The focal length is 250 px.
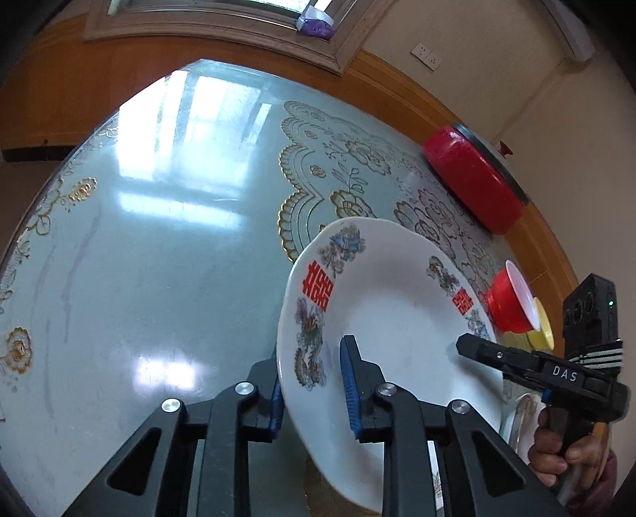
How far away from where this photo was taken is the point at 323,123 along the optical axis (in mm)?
346

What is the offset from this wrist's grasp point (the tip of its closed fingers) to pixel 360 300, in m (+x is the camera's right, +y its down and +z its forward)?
(0.029, -0.020, 0.027)

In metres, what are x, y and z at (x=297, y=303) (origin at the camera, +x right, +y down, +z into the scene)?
(-0.008, 0.011, 0.106)

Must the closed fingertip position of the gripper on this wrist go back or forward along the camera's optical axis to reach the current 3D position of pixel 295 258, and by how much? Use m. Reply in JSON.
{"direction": "forward", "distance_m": 0.041}

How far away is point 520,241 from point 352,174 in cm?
138.1

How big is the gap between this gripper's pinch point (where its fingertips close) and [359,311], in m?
0.039

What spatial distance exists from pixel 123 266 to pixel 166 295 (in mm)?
34

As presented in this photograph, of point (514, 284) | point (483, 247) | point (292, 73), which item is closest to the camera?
point (514, 284)

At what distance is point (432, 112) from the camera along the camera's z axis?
102.2cm

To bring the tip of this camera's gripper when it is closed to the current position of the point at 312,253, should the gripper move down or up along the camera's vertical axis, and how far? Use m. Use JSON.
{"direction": "up", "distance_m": 0.047}

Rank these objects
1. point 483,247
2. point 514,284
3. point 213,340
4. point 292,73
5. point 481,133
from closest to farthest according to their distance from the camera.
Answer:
point 213,340 < point 514,284 < point 483,247 < point 292,73 < point 481,133

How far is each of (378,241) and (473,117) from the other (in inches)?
62.01

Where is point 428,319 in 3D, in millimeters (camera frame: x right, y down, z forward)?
(93, 35, 187)

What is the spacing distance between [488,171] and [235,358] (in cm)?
57.9

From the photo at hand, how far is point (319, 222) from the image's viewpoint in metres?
0.205

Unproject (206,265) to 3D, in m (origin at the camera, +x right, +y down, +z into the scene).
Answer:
(-0.066, -0.007, 0.137)

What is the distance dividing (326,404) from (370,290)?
3.63 inches

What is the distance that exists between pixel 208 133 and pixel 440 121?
55.77 inches

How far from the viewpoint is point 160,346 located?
0.102m

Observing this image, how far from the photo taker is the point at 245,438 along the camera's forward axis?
6.5 cm

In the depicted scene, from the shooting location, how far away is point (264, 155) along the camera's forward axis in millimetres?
222

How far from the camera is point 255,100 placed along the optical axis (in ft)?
0.969

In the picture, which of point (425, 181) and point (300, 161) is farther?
point (425, 181)

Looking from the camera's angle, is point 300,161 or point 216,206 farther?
point 300,161

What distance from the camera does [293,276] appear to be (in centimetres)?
10.9

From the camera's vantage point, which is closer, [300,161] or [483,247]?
[300,161]

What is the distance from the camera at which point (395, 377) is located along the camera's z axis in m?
0.146
